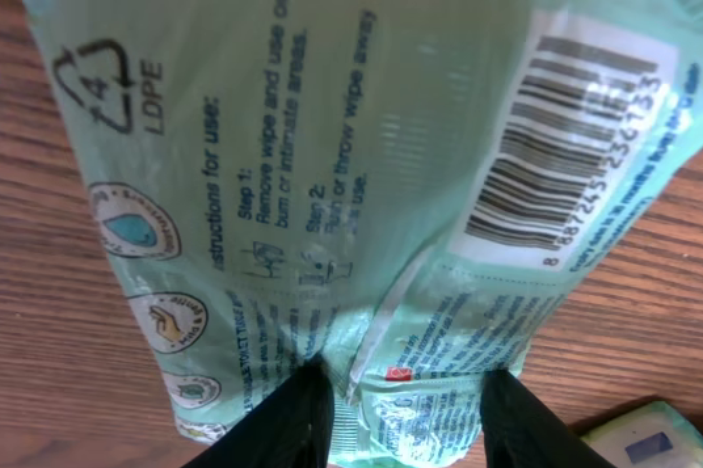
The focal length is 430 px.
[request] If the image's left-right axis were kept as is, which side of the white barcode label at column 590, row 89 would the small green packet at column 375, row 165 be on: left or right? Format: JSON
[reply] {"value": "left"}
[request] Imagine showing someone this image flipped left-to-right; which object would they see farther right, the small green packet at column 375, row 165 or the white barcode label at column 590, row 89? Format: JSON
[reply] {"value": "the small green packet"}
